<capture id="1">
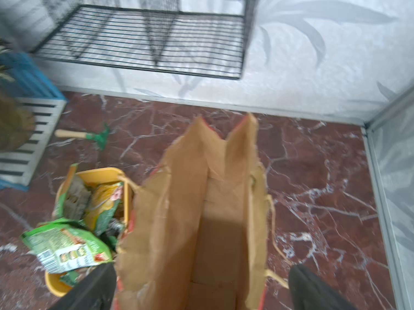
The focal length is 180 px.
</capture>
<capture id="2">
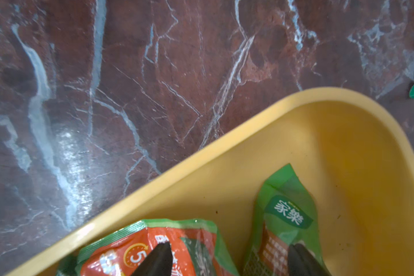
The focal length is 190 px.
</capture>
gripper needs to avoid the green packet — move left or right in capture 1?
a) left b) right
b) right
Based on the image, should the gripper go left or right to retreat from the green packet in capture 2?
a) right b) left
b) left
